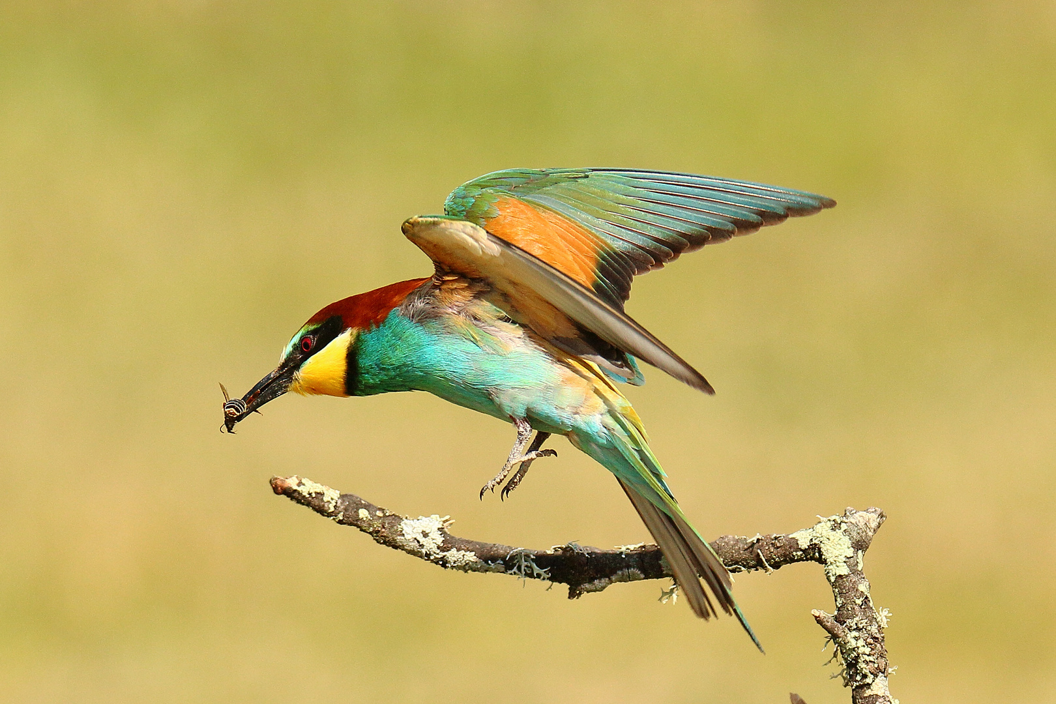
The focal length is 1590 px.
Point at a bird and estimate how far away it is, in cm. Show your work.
Position in the image: (543, 324)
Edges: (226, 396), (834, 202)
Size in the image = sqrt((834 - 226)^2 + (396 - 202)^2) = 638 px
Actual size: about 30.0 cm
Depth = focal length * actual size / size in the image = 1590 * 30.0 / 638 = 74.8 cm
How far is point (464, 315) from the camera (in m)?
0.743
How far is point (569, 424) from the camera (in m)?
0.734
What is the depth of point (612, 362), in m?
0.728
